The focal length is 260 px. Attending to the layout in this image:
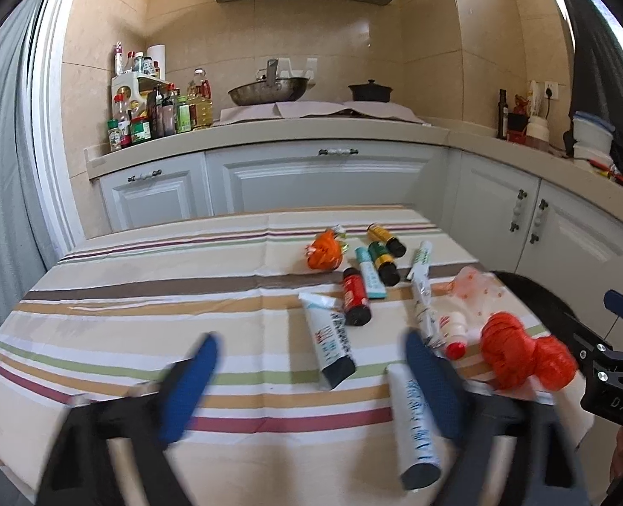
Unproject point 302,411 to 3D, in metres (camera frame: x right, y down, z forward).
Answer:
(-0.006, 0.109, 0.156)

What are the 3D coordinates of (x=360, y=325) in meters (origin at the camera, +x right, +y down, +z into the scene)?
(0.045, 0.066, 0.230)

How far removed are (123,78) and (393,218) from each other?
1.03 m

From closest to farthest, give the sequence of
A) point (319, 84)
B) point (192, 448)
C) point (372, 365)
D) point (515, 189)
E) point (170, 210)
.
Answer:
point (192, 448) < point (372, 365) < point (515, 189) < point (170, 210) < point (319, 84)

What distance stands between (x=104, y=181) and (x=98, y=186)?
34mm

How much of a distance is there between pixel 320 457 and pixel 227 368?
0.10 metres

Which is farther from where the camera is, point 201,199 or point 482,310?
point 201,199

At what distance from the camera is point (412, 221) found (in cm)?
45.8

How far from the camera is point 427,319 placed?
0.21 m

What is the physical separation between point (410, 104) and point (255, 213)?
1.16 meters

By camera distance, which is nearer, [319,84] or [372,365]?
[372,365]

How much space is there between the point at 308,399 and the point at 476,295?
193 mm

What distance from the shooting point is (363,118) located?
2.426 feet

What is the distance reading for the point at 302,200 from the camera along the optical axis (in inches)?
32.06

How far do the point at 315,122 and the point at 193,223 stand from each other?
0.45 metres

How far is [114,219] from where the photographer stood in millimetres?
702

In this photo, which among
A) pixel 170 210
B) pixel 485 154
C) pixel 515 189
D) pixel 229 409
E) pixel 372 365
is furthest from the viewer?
pixel 170 210

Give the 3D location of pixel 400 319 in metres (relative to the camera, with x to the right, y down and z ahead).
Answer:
(0.086, 0.063, 0.237)

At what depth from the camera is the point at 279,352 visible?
20.5 cm

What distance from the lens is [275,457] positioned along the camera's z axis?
0.12 m

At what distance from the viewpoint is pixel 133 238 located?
0.43 metres

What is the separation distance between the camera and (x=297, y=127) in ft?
2.25

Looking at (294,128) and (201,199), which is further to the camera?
(201,199)
